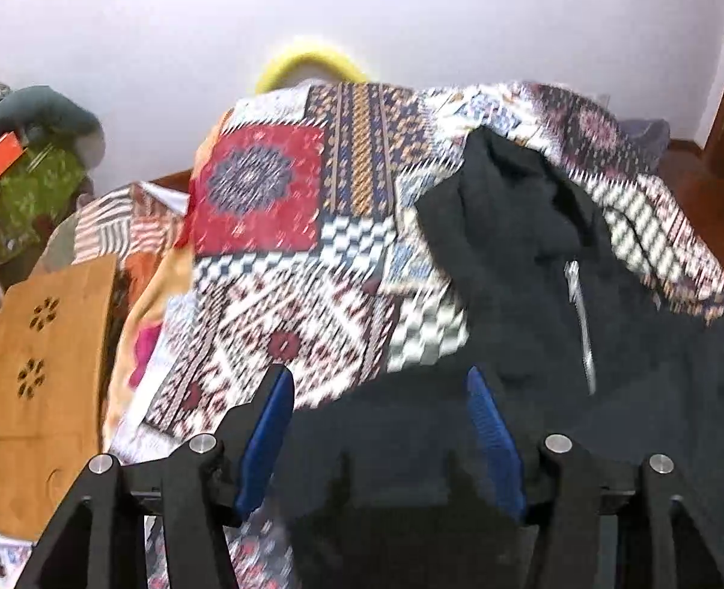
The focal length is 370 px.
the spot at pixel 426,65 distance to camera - 43.5in
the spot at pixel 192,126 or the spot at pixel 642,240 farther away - the spot at pixel 192,126
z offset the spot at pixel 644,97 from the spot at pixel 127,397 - 31.4in
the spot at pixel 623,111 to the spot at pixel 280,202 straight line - 67.6in
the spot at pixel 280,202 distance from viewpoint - 16.3in
